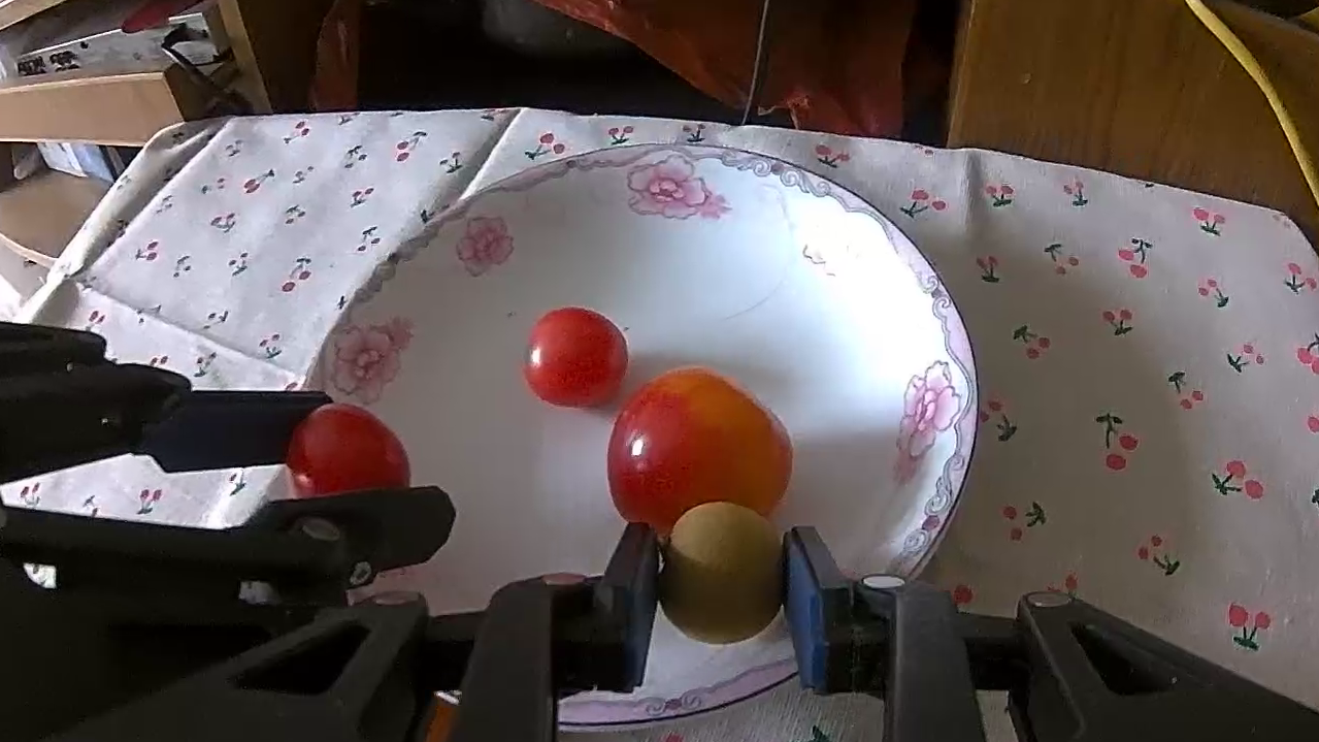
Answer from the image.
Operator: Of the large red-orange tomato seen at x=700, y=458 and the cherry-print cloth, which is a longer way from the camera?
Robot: The cherry-print cloth
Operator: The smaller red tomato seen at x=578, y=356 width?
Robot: 2.9 cm
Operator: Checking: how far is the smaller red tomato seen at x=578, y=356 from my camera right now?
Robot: 20.7 cm
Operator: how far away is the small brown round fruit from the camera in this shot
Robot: 12.9 cm
